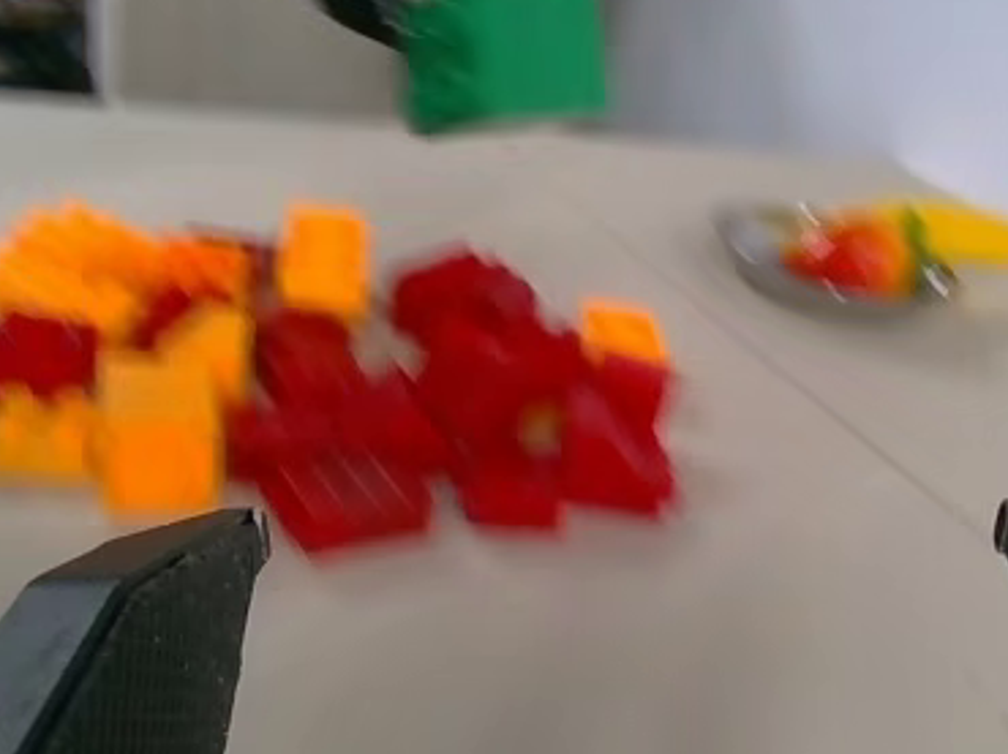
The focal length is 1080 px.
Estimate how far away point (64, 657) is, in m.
0.068
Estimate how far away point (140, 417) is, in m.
0.300
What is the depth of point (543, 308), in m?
0.504
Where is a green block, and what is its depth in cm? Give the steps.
Position in the image: (505, 47)
Opposite edges: (407, 53), (600, 38)
Span in the image = sqrt((600 - 407)^2 + (53 - 38)^2) = 194 px
Physical span ≈ 5.5 cm
Depth = focal length * physical span / span in the image = 1080 * 5.5 / 194 = 30.6 cm
